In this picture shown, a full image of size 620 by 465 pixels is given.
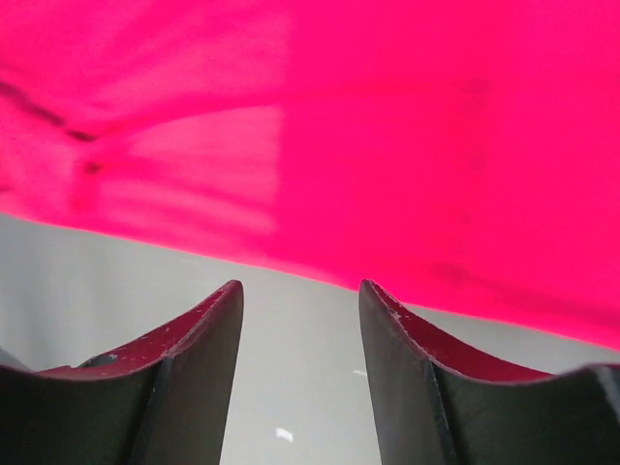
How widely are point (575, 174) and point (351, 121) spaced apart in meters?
0.10

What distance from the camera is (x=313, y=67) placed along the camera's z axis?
198 millimetres

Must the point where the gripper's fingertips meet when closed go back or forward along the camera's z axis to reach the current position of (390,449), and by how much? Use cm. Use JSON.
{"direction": "back", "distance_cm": 5.2}

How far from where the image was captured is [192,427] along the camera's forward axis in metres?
0.08

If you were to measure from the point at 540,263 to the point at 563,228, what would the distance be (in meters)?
0.02

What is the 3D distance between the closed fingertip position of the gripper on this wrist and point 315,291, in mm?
84

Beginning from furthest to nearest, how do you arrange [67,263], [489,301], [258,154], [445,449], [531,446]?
[67,263] > [258,154] > [489,301] > [445,449] > [531,446]

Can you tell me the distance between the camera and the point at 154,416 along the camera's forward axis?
6.3 centimetres

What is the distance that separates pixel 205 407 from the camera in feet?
0.31

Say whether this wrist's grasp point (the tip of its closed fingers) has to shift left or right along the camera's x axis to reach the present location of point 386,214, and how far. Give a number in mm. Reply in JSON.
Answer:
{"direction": "right", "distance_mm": 43}

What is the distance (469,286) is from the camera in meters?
0.18

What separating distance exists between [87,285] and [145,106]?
0.19 metres

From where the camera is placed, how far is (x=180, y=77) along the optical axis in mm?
238

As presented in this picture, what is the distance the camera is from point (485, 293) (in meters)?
0.18

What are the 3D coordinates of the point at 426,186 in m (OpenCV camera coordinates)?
(0.057, -0.024, 0.185)

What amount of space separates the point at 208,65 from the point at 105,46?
0.327ft

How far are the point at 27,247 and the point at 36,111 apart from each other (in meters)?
0.16

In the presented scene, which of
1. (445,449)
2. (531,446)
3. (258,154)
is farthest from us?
(258,154)

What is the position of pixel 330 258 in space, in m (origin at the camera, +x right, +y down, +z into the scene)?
(0.012, 0.013, 0.219)

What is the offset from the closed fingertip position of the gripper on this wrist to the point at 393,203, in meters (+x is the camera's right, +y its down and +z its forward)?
(0.047, -0.036, 0.046)

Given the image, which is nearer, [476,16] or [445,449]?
[445,449]

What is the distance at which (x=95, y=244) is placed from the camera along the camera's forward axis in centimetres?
33.8

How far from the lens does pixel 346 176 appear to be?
0.669 feet

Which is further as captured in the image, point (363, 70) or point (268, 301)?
point (268, 301)

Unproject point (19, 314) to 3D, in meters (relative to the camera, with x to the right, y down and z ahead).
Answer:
(-0.344, 0.093, 0.444)

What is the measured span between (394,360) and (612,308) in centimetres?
12.6

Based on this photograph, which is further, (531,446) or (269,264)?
(269,264)
